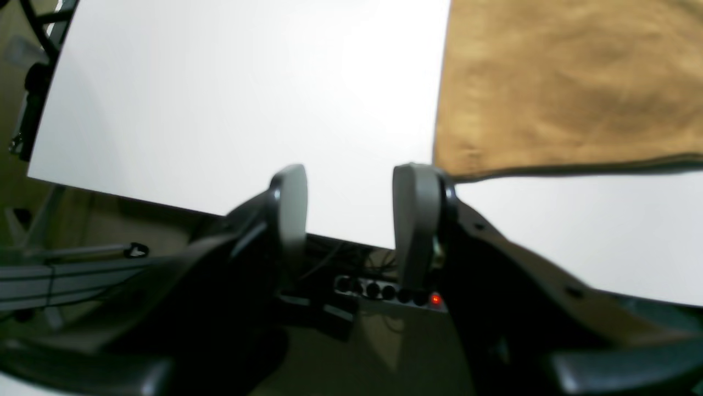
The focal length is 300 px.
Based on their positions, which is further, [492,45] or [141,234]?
[141,234]

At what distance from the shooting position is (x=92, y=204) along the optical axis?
119.0 centimetres

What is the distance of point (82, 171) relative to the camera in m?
0.21

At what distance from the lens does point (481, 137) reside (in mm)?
143

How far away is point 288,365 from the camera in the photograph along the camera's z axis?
93.2cm

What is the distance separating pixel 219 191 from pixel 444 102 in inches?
5.35

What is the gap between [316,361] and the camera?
91.0cm

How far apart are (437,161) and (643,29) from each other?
110 mm

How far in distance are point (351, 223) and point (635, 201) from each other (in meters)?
0.13

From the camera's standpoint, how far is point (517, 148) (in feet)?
0.46

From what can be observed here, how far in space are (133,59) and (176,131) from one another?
2.81 inches

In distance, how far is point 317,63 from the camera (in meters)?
0.17

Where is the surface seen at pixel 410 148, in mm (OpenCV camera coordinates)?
(27, -27, 153)

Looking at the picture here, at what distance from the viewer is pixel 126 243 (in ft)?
3.65

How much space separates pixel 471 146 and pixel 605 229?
2.68 inches

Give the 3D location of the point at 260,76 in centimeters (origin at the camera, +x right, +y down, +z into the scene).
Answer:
(-5.9, -7.5, 18.1)

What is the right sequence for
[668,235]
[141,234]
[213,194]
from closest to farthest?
[668,235] → [213,194] → [141,234]

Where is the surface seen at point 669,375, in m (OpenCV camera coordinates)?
(0.044, 0.024, 0.041)

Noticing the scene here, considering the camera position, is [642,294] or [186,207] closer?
[642,294]

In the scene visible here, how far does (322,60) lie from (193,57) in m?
0.09

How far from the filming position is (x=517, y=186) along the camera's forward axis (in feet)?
0.46

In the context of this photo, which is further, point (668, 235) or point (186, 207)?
point (186, 207)

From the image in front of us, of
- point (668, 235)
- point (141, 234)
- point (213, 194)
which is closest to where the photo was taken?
point (668, 235)
